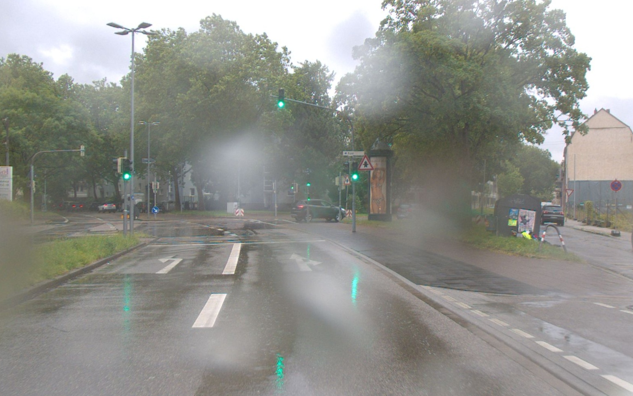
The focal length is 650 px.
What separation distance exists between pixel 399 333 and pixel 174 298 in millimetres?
4391

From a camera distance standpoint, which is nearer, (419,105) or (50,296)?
(50,296)

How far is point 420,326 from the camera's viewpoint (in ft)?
26.5

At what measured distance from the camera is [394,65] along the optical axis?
24330 millimetres

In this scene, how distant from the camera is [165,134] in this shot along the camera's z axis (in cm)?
7014

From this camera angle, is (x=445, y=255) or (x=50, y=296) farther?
(x=445, y=255)

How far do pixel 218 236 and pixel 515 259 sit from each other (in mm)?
15772

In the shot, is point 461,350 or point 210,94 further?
point 210,94

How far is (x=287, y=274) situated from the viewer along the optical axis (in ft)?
45.4

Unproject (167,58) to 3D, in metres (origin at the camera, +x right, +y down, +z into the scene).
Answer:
(-17.51, -15.60, 77.01)

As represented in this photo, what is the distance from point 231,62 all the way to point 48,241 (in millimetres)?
51165

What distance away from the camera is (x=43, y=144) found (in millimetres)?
64013

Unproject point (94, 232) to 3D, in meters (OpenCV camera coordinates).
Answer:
(-6.75, 0.99, 19.96)

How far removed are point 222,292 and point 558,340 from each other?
5791 millimetres

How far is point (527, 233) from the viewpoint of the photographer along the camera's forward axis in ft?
79.3

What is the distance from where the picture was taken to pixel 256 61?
6739 cm

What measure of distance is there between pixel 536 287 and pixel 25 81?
7925 centimetres

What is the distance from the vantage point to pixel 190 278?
13212 mm

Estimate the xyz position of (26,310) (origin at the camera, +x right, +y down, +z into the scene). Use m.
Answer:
(-4.81, 1.79, 10.92)

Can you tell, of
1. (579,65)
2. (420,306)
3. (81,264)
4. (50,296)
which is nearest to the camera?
(420,306)

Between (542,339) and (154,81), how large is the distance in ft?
223

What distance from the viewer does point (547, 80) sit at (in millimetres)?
25934

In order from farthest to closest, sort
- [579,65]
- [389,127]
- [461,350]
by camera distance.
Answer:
[389,127]
[579,65]
[461,350]
